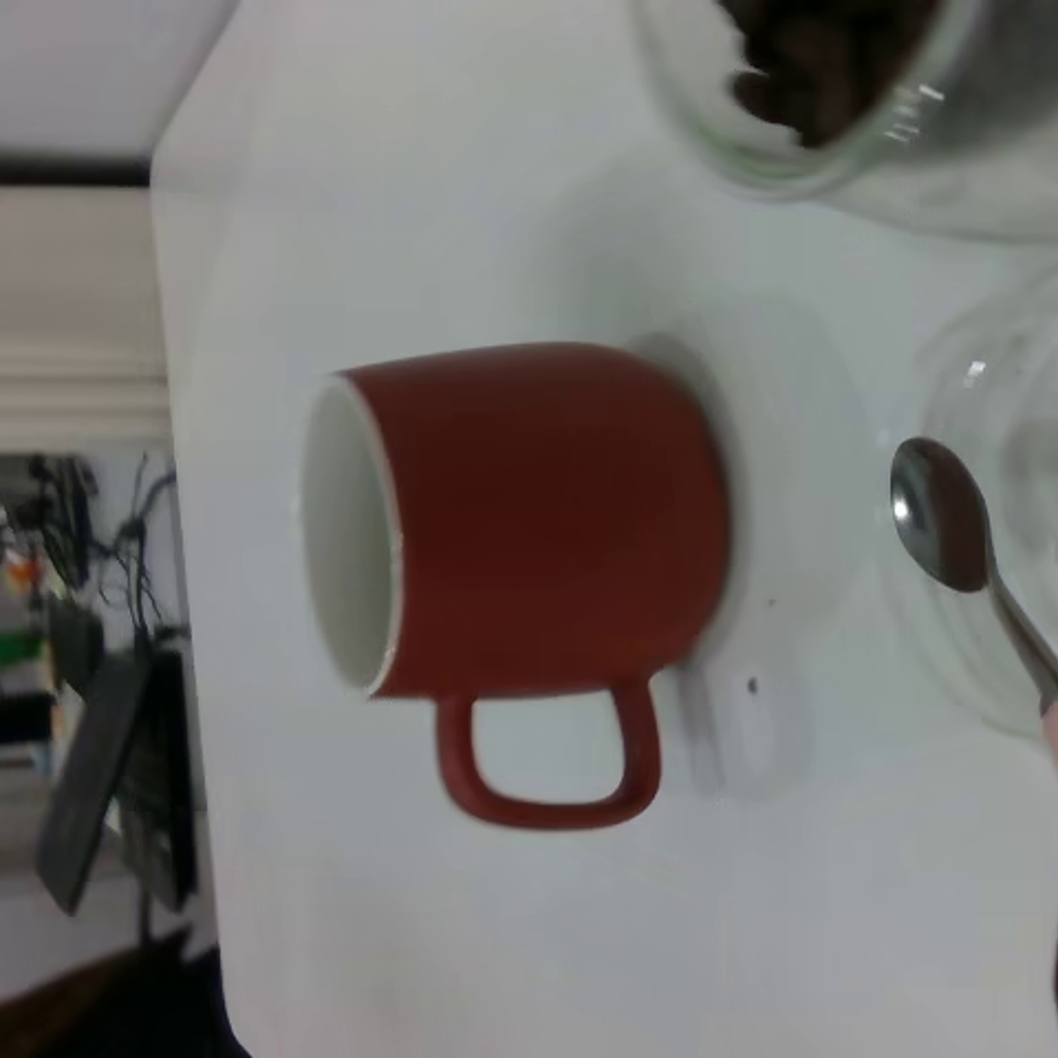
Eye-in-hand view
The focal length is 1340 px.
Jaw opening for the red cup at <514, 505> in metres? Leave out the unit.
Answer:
0.108
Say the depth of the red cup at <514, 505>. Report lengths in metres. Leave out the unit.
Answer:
0.302
